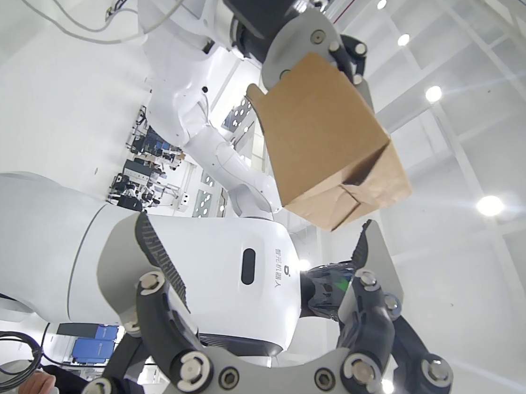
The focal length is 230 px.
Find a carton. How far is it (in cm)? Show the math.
Pixel: (321, 147)
Edge pixels: (271, 164), (374, 118)
Span in the image = √((374 - 271)² + (164 - 118)²) = 113 px
Actual span ≈ 7.7 cm
Depth = focal length × actual span / span in the image = 230 × 7.7 / 113 = 15.7 cm
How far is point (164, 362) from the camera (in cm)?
6.4
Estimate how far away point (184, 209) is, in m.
6.597
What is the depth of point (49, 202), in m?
0.326
